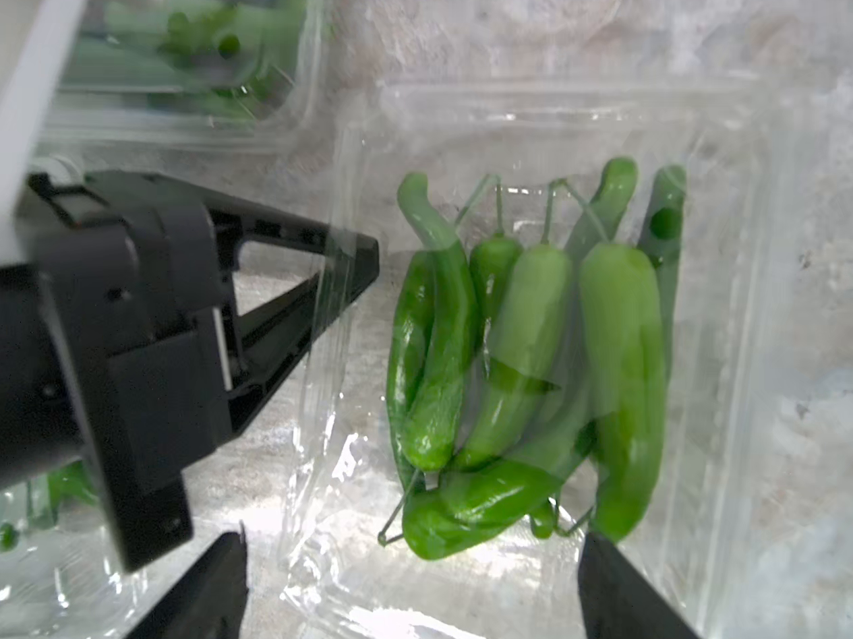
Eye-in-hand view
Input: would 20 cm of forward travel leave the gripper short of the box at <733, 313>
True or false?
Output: false
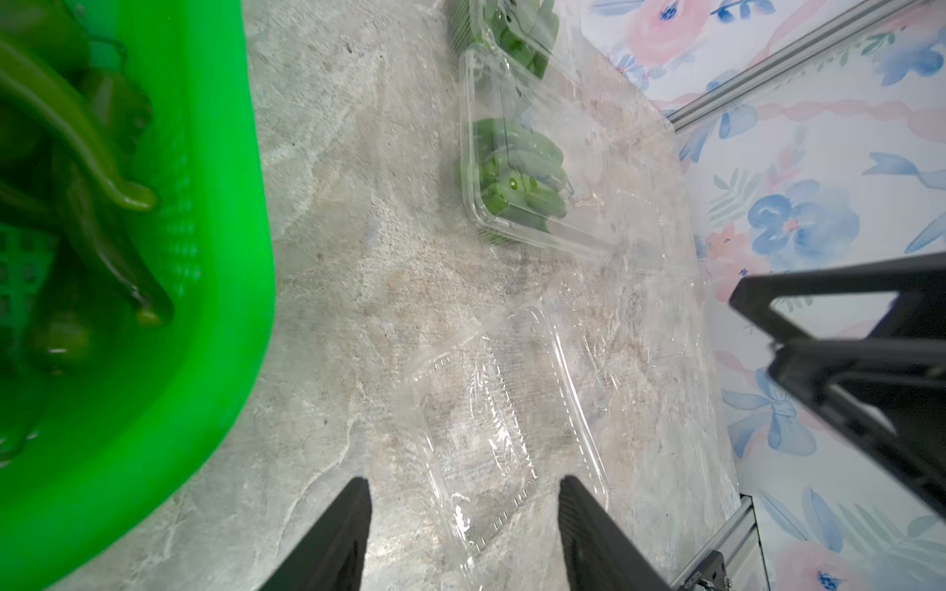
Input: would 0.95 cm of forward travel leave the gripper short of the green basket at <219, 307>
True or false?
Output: true
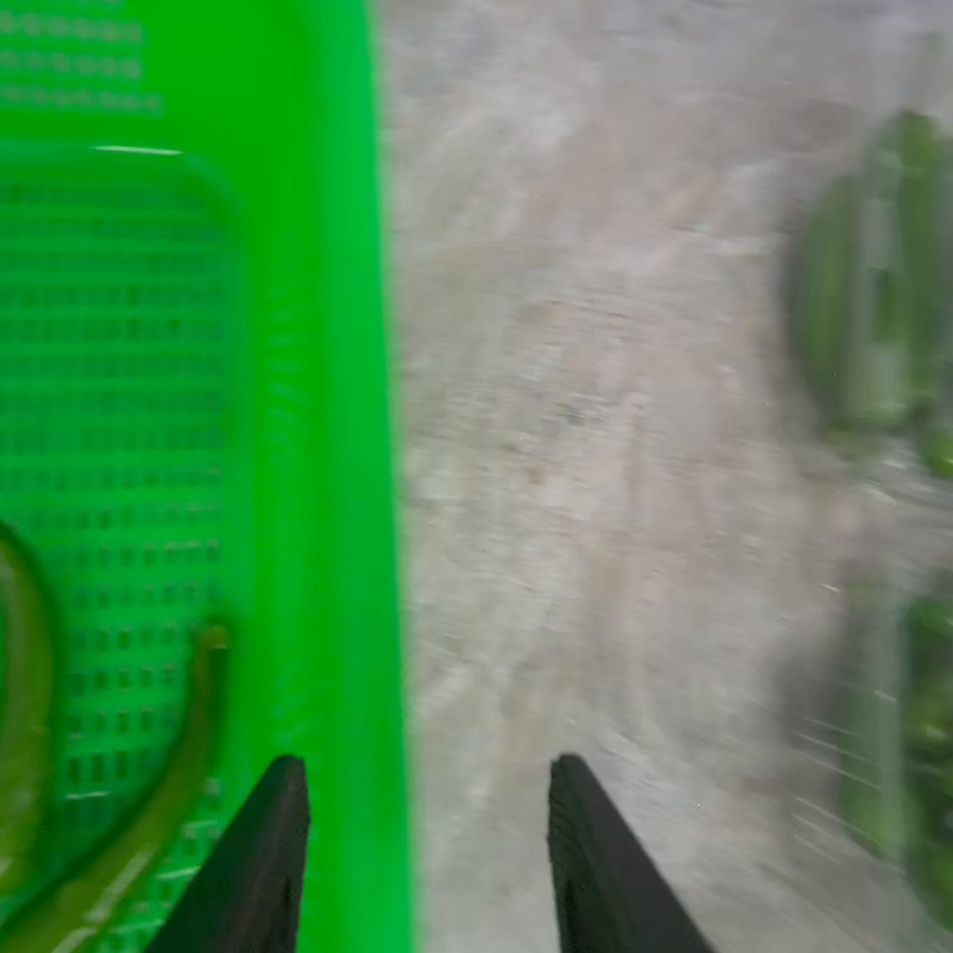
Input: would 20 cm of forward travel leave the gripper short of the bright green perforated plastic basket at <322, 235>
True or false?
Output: false
